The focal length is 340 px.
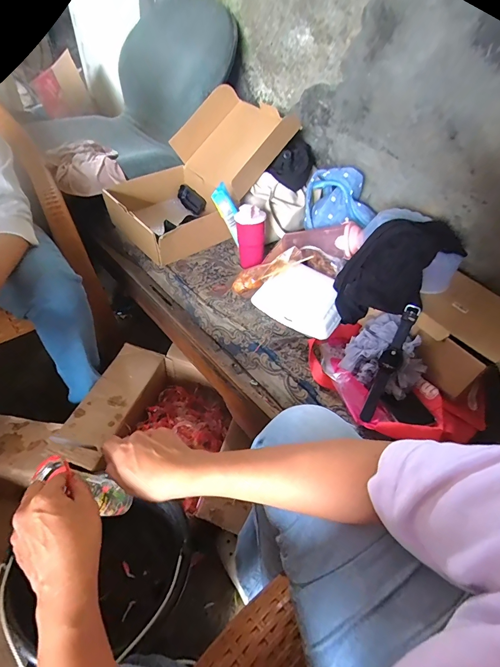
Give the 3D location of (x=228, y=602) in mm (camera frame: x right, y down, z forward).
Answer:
(-44, 558, 705)

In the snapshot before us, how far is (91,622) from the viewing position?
0.917 feet

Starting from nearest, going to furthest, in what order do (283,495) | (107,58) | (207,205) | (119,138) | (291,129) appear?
(283,495)
(291,129)
(207,205)
(119,138)
(107,58)

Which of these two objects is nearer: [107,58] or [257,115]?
[257,115]

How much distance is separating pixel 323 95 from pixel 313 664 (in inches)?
42.19

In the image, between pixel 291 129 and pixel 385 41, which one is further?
pixel 291 129

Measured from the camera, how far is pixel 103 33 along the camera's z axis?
137.7 cm

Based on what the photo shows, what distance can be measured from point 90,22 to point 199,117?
1.005 metres

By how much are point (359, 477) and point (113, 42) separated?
5.889 ft

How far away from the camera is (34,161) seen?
0.870 meters

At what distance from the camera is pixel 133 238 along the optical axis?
0.862 metres

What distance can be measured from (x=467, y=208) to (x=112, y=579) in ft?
3.404

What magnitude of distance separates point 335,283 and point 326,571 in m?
0.523

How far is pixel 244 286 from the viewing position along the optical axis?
778 millimetres

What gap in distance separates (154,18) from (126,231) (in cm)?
62.3

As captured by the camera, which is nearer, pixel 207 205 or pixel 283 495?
pixel 283 495

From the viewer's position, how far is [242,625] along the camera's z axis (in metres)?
0.444

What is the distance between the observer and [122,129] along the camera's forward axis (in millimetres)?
1129

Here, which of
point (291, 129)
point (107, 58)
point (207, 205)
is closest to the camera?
point (291, 129)

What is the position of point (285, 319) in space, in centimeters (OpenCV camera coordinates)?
(7.4, -3.0, 70.7)

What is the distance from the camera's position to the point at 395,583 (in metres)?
0.349

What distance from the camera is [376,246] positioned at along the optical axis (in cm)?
63.7

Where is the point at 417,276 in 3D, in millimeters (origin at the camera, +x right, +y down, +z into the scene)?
(320, -110, 651)
